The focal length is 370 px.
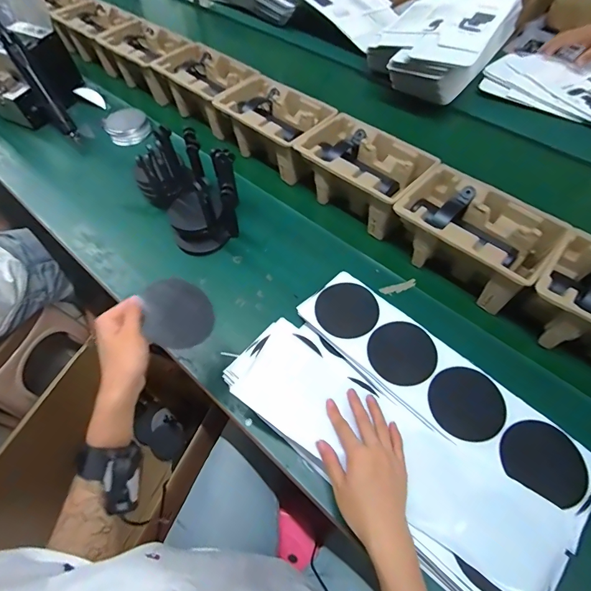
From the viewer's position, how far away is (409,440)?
450 millimetres

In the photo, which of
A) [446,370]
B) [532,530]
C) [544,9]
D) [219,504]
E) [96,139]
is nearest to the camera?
[532,530]

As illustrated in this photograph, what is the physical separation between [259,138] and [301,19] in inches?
24.87

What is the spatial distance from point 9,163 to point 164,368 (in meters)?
0.705

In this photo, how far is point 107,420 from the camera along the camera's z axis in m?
0.401

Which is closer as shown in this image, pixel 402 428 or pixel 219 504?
pixel 402 428

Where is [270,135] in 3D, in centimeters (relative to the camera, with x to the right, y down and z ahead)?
(-4.7, -29.8, 69.3)

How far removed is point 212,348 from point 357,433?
256mm

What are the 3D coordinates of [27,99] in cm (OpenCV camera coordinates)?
(-61.8, -45.3, 85.9)

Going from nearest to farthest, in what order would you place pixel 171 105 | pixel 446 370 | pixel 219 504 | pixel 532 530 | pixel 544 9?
pixel 532 530 < pixel 446 370 < pixel 219 504 < pixel 171 105 < pixel 544 9

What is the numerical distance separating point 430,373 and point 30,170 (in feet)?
3.057

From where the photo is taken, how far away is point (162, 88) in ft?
2.947

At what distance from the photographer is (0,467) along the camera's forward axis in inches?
31.65

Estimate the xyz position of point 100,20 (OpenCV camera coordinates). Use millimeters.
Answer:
(-539, -759, 1028)

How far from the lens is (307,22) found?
3.697 feet

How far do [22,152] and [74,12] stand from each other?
0.485 m

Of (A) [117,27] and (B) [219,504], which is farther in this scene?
(A) [117,27]

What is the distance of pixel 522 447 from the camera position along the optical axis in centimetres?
44.1

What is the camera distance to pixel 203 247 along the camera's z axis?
675 mm

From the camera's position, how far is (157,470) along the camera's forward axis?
1144mm

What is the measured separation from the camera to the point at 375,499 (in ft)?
1.239

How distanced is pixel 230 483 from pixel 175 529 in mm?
111

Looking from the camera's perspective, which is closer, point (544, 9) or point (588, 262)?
point (588, 262)
